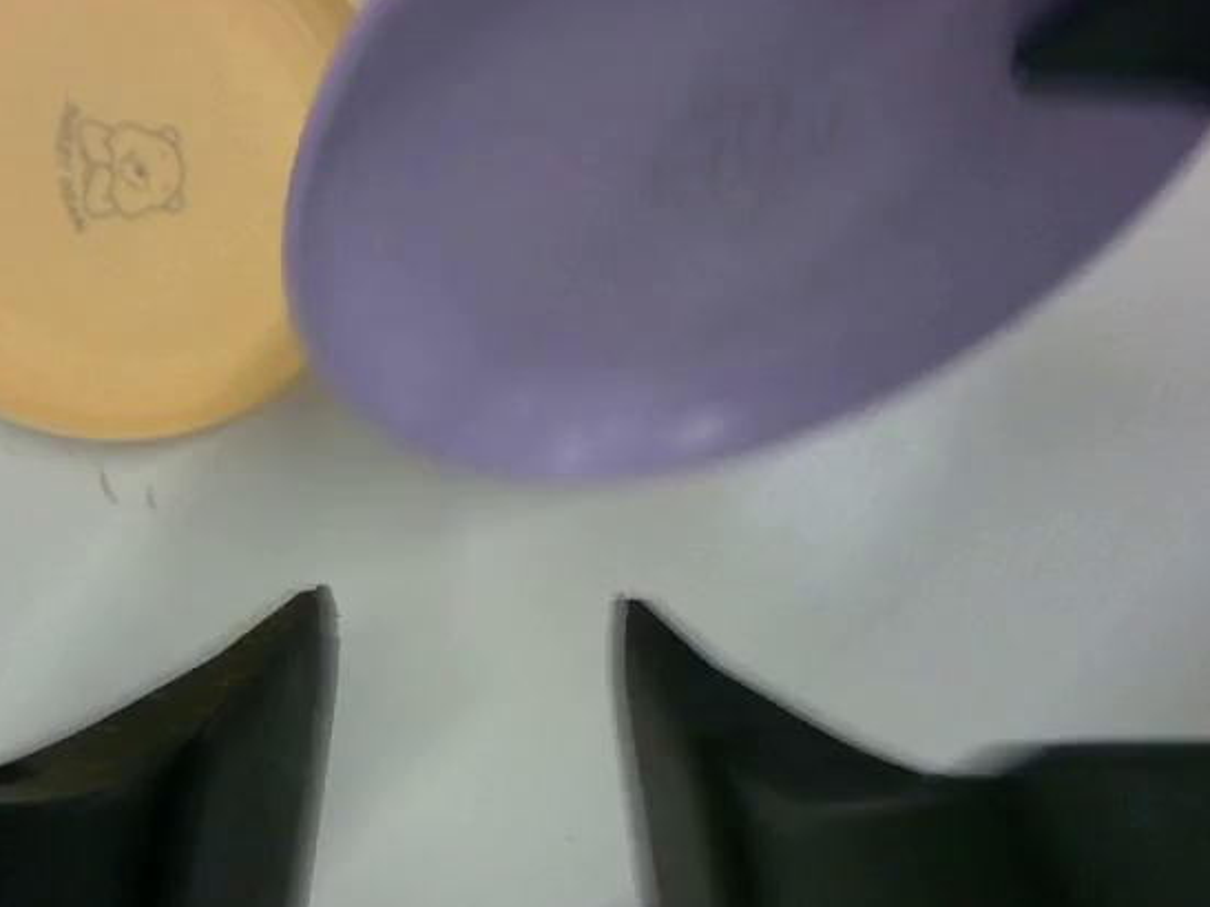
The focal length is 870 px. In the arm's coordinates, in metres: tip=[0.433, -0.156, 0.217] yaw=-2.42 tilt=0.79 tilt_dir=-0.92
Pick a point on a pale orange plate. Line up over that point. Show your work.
Pale orange plate: at (47, 160)
Where the gripper would land: (465, 514)
Error right in the picture ≈ -0.149 m
Error up in the picture ≈ 0.129 m
Picture right, in the arm's axes = (cos(yaw), sin(yaw)) = (cos(-2.42), sin(-2.42)) = (-0.751, -0.661)
Picture up, in the arm's axes = (-sin(yaw), cos(yaw)) = (0.661, -0.751)
Move = error right · picture right + error up · picture up = -0.149 · (-0.751, -0.661) + 0.129 · (0.661, -0.751) = (0.197, 0.002) m
Goal = tip + move = (0.433, -0.156) + (0.197, 0.002) = (0.630, -0.154) m
Distance to move = √(0.197² + 0.002²) = 0.197 m
Already lined up (within 0.02 m)? 0.197 ≥ 0.02, so no
